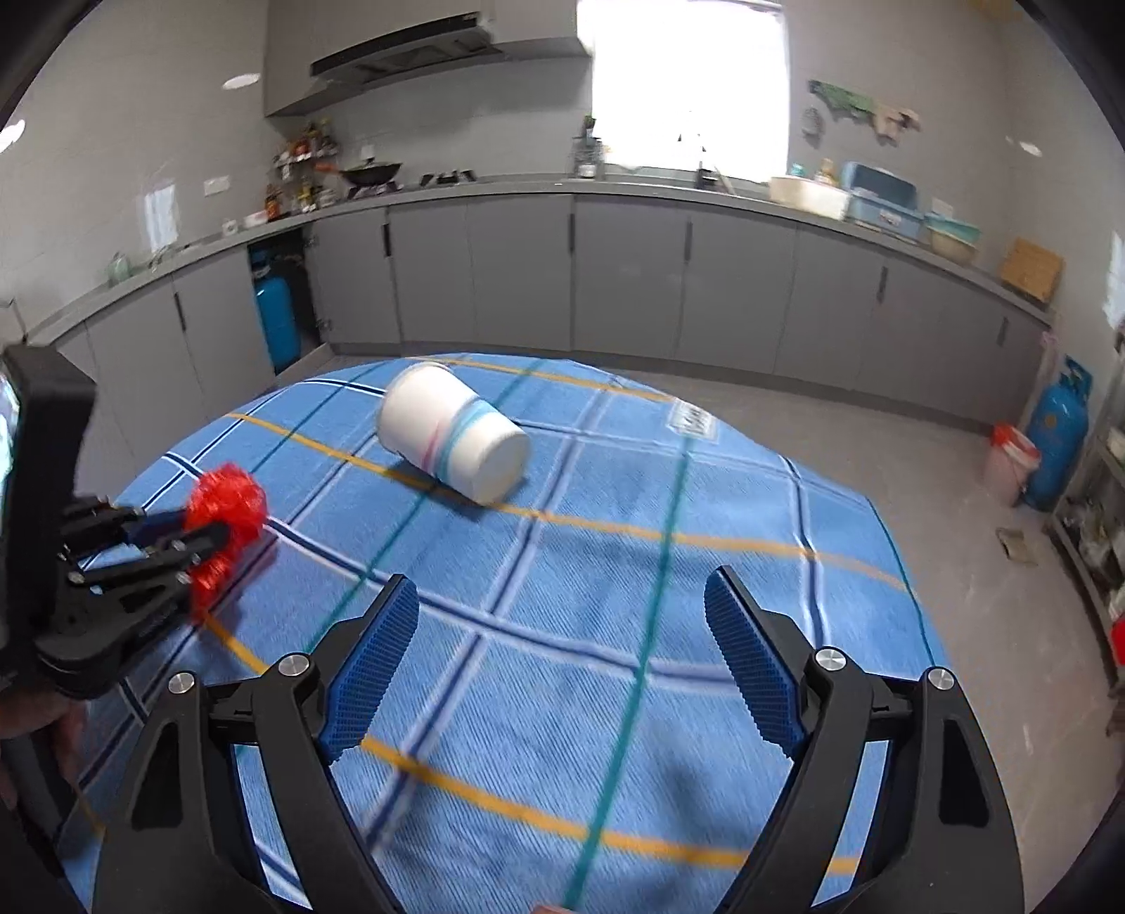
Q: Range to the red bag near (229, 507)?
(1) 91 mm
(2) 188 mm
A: (2)
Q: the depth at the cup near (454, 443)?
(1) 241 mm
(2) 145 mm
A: (1)
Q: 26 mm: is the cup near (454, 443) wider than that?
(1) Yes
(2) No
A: (1)
